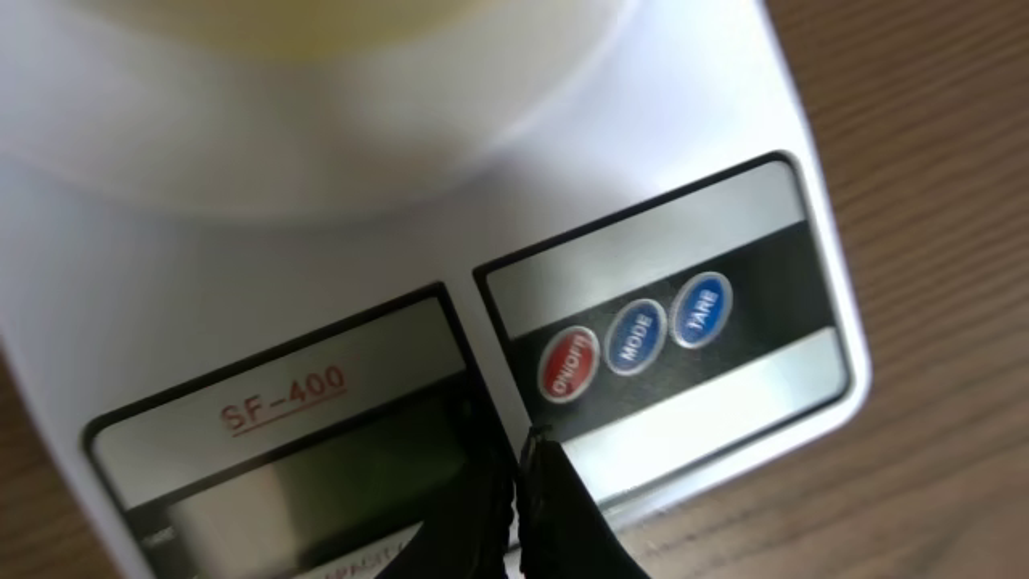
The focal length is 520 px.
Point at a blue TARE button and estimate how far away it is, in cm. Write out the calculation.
Location: (700, 309)
Opposite edges: (701, 274), (701, 346)
Size in pixels = 346 - 274 = 72 px
True size: about 1.4 cm
Distance = focal length * true size / size in pixels = 520 * 1.4 / 72 = 10.1 cm
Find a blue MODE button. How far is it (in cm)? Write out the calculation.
Location: (639, 336)
Opposite edges: (617, 373), (653, 301)
Size in pixels = sqrt((653 - 617)^2 + (373 - 301)^2) = 80 px
True size: about 1.6 cm
Distance = focal length * true size / size in pixels = 520 * 1.6 / 80 = 10.4 cm
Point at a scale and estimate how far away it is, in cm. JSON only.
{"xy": [323, 275], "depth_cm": 9.1}
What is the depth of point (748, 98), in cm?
10.1
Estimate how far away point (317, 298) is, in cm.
9.1
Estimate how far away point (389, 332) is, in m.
0.094
